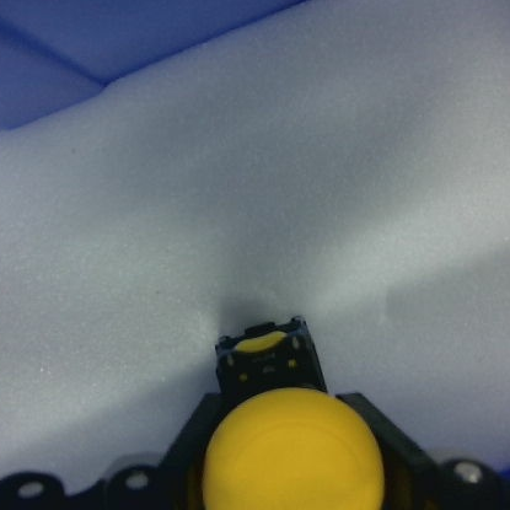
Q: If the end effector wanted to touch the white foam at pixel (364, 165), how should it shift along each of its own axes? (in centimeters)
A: It's 2.9 cm right, 7.1 cm up and 3.6 cm forward in the gripper's frame.
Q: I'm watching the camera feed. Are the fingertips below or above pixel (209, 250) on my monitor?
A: In the camera image, the fingertips are below pixel (209, 250).
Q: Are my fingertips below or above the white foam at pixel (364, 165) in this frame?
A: The fingertips appear below the white foam at pixel (364, 165) in the frame.
